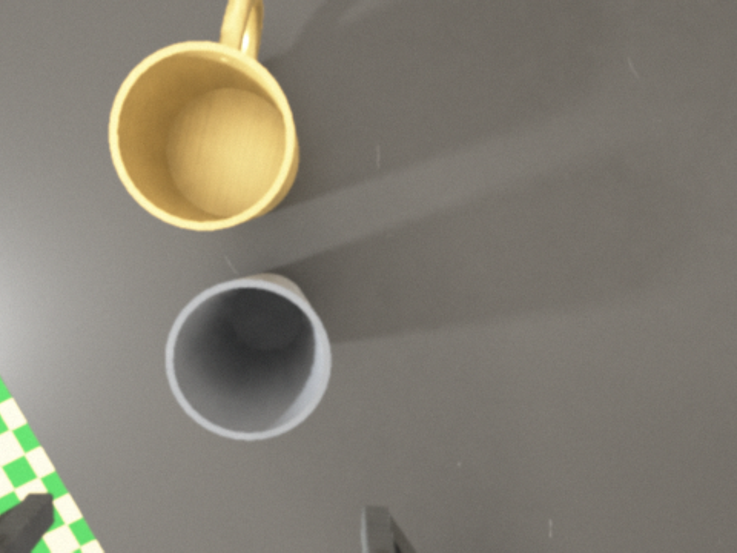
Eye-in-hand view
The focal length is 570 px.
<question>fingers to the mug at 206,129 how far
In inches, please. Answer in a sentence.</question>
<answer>The gap from the gripper tips to the mug at 206,129 is around 9.0 in.</answer>
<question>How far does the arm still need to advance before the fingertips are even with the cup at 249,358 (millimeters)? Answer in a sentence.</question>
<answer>Along where the gripper points, the separation between its tips and the cup at 249,358 is 178 mm.</answer>
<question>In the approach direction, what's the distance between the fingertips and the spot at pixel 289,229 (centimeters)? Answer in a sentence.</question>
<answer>Measured along the approach axis, the fingertips are short of the spot at pixel 289,229 by 20.4 cm.</answer>
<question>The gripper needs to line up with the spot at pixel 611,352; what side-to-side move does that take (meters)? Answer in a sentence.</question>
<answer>The left/right displacement of the spot at pixel 611,352 relative to the tool tip is 0.195 m right.</answer>
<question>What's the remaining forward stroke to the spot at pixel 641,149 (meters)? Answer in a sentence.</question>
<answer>Only counting the approach direction, the spot at pixel 641,149 is forward of the fingertip plane by 0.213 m.</answer>
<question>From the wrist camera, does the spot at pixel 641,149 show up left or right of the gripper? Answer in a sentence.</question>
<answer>To bring the tool in line with the spot at pixel 641,149, nudge it right.</answer>
